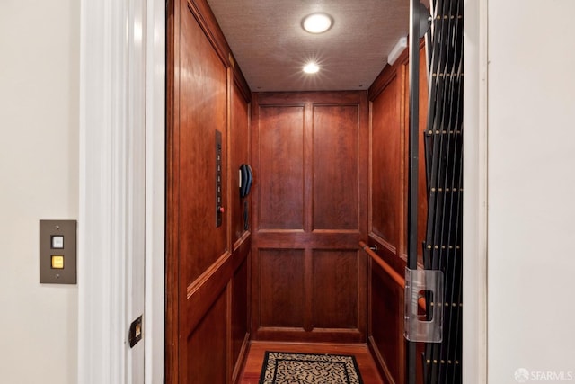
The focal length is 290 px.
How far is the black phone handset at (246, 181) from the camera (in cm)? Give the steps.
Edges: (246, 164), (246, 197)
Real size ≈ 26.4 cm
Apparent size = 197 - 164 = 33 px
Distance from the camera = focal length · real size / apparent size = 290 · 26.4 / 33 = 232.0 cm
